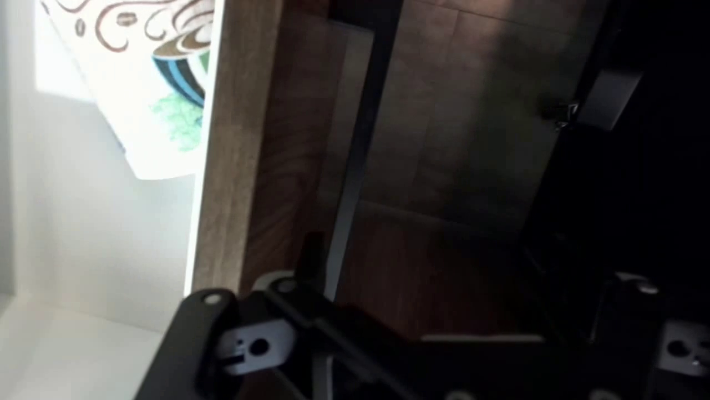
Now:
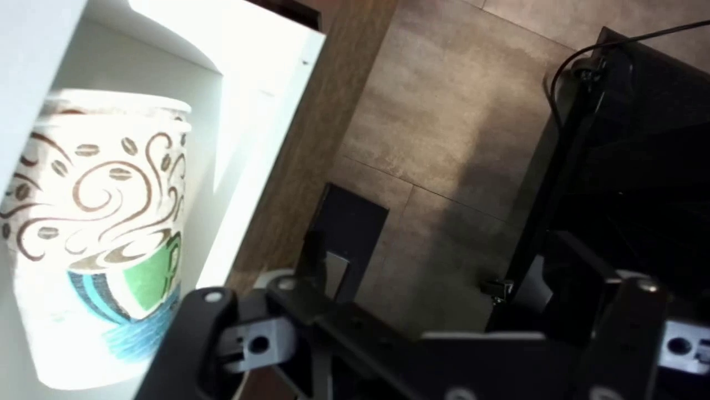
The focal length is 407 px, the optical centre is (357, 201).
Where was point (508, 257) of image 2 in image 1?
[575, 77]
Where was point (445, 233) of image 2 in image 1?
[499, 61]
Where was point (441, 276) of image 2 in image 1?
[498, 110]
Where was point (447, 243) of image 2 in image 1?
[502, 72]
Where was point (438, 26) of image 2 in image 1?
out of view
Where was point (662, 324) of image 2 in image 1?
on the gripper
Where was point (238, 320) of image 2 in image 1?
on the gripper
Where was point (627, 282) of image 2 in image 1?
on the gripper
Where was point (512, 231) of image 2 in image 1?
[581, 46]
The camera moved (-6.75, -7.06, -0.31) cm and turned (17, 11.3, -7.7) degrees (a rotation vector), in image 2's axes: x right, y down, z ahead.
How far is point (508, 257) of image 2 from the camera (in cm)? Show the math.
In image 1: (575, 77)
Lens distortion: small
Corrected for the turn = (575, 77) rotated by (-17, -11.3, 7.7) degrees = (480, 228)
Disparity in y = 228 - 257 = -29 px
Pixels from centre = 228 - 201 = 27 px
Depth = (focal length × move down - pixels from centre × move ahead) / disparity = (407 × (-7.06) - 27 × (-0.31)) / (-29) = (-2873.42 - (-8.37)) / (-29) = -2865.05 / (-29) = 98.8 cm
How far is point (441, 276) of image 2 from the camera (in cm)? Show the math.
In image 1: (498, 110)
Lens distortion: small
Corrected for the turn = (498, 110) rotated by (-17, -11.3, 7.7) degrees = (413, 247)
Disparity in y = 247 - 276 = -29 px
Pixels from centre = 247 - 201 = 46 px
Depth = (focal length × move down - pixels from centre × move ahead) / disparity = (407 × (-7.06) - 46 × (-0.31)) / (-29) = (-2873.42 - (-14.26)) / (-29) = -2859.16 / (-29) = 98.6 cm
